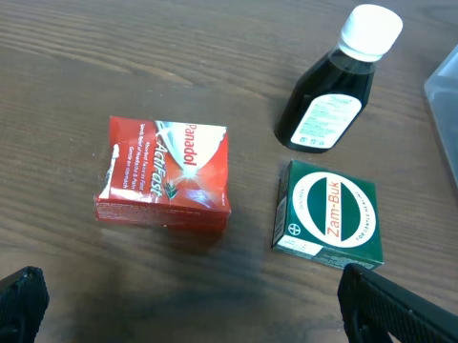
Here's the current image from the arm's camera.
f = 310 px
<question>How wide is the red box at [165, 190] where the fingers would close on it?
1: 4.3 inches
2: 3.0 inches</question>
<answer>2</answer>
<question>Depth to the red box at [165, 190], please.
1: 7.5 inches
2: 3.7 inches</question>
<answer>1</answer>
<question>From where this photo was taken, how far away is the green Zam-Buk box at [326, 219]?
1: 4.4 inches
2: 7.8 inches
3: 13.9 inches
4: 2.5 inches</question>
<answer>2</answer>
